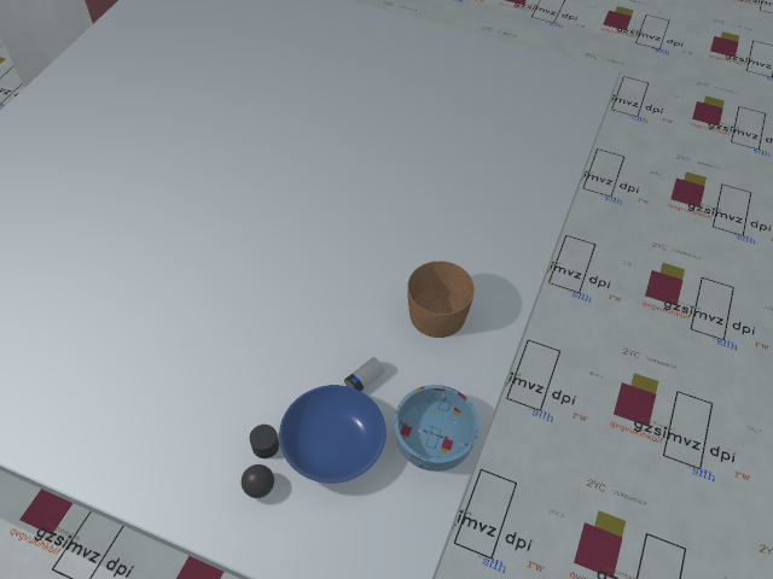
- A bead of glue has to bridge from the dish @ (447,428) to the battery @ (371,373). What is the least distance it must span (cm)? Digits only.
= 5.4
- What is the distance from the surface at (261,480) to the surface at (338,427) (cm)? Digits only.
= 12.6
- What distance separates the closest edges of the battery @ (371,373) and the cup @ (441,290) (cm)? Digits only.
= 8.0
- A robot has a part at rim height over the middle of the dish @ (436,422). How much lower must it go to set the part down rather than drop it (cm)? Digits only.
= 2.9
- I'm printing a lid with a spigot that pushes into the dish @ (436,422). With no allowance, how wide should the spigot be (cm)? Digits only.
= 9.6
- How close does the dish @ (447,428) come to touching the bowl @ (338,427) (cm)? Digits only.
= 1.0
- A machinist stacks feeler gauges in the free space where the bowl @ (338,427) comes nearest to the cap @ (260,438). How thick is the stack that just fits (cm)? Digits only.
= 0.5
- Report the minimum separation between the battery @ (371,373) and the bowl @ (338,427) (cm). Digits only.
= 1.0
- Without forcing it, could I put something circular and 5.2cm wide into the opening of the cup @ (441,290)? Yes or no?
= Yes.
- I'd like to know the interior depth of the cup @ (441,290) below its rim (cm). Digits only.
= 5.9
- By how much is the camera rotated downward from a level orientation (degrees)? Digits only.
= 54
